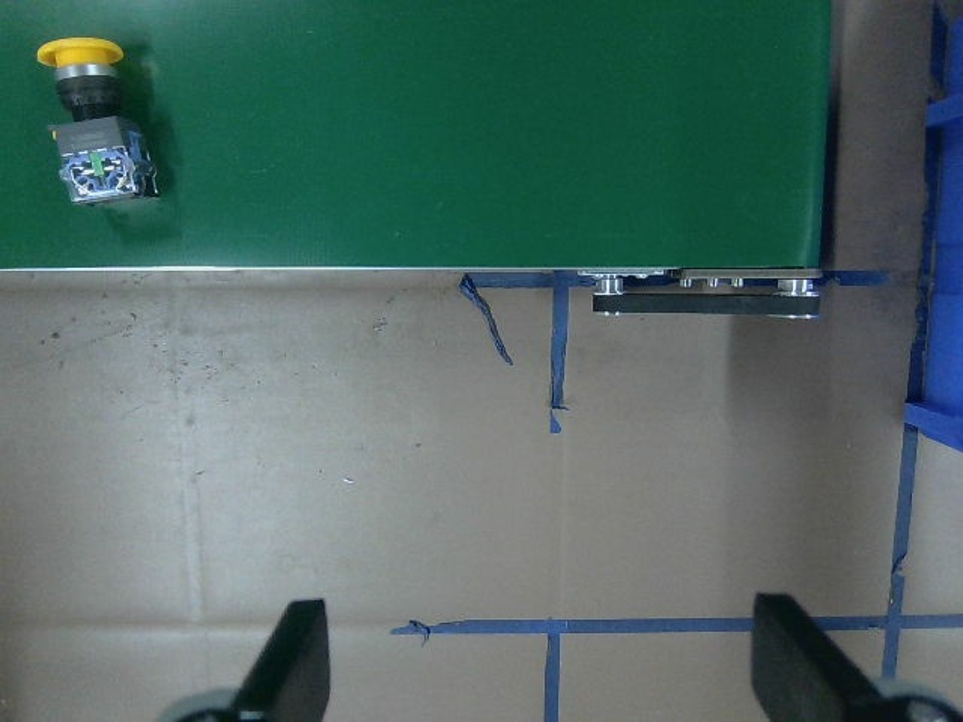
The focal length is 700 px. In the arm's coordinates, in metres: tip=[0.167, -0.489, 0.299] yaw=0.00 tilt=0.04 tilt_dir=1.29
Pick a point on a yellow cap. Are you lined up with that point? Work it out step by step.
Yellow cap: pixel (68, 51)
Going straight down, the gripper lands at: (499, 415)
Gap right in the picture ~ -0.217 m
Gap up in the picture ~ 0.207 m
Picture right, in the arm's axes = (cos(yaw), sin(yaw)) = (cos(0.00), sin(0.00)) = (1.000, 0.000)
Picture up, in the arm's axes = (-sin(yaw), cos(yaw)) = (0.000, 1.000)
Move = gap right * picture right + gap up * picture up = -0.217 * (1.000, 0.000) + 0.207 * (0.000, 1.000) = (-0.217, 0.207) m
New position = tip + move = (0.167, -0.489) + (-0.217, 0.207) = (-0.050, -0.282) m
Length of the move = sqrt((-0.217)**2 + 0.207**2) = 0.300 m
Lined up (within 0.02 m)? 0.300 >= 0.02, so no
